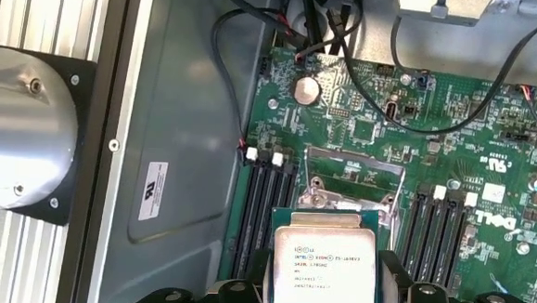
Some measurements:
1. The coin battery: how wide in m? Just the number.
0.021
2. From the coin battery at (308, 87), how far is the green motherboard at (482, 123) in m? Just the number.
0.128
